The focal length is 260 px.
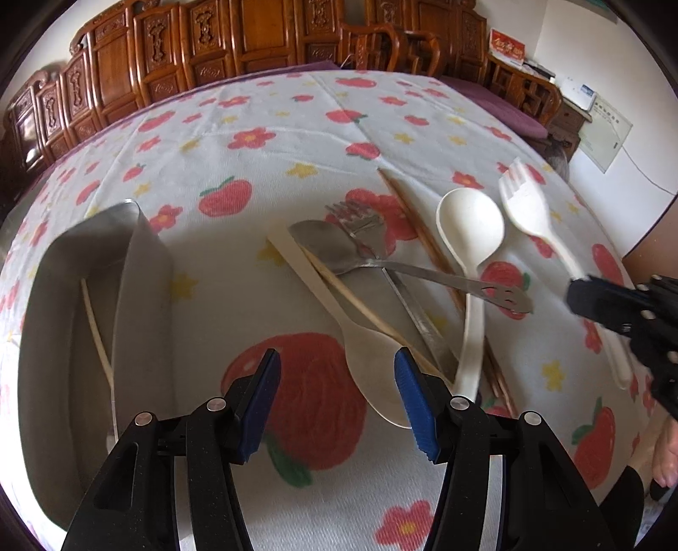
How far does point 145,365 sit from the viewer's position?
99 mm

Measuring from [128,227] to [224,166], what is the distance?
0.120 metres

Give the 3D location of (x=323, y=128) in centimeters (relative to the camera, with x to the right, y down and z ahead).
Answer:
(-1.8, -18.6, 26.2)

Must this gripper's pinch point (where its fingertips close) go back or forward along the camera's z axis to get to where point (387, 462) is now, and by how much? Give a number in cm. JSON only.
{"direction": "back", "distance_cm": 2.0}

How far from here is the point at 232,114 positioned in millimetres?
292

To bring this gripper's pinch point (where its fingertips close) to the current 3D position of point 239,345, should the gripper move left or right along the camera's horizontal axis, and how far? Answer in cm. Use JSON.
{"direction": "left", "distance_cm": 5.6}

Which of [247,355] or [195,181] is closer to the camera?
[247,355]

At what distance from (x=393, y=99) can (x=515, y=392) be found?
427 millimetres

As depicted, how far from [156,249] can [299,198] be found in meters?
0.115

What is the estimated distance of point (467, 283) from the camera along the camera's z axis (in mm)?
140

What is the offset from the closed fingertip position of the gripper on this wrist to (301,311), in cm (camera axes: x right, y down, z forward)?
(-2.1, -2.1, 2.0)

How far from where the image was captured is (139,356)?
0.096 meters

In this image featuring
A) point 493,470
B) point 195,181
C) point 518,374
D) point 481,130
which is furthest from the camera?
point 481,130

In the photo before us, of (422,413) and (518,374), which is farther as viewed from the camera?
(518,374)

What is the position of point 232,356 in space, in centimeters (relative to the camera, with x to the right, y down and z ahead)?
(-6.0, 3.8, 13.5)

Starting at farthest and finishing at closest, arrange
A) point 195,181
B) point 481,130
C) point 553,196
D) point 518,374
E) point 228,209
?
point 481,130
point 553,196
point 195,181
point 228,209
point 518,374

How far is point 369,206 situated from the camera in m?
0.198

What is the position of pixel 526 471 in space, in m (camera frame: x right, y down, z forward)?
(0.050, 0.049, 0.043)

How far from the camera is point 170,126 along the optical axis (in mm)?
289

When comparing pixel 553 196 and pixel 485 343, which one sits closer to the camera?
pixel 485 343

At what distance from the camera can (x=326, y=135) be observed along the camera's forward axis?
252 millimetres

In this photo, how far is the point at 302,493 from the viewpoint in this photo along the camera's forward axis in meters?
0.101

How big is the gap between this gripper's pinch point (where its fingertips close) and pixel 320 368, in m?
0.013

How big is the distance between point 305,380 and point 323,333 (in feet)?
0.094

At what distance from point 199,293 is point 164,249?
43 millimetres

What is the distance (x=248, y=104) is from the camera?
0.310 metres

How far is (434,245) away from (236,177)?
0.592 feet
